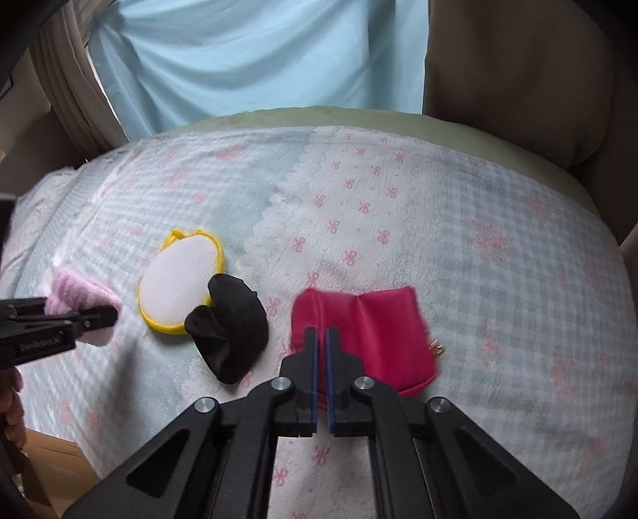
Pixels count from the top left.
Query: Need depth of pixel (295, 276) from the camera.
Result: Somewhere near 20.0 cm.
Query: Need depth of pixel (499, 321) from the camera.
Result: Somewhere near 15.2 cm.
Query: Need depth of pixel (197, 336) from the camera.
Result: Somewhere near 15.3 cm.
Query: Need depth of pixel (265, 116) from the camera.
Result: Somewhere near 38.2 cm.
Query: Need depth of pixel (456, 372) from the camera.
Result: Somewhere near 14.2 cm.
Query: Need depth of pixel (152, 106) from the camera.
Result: Somewhere near 64.2 cm.
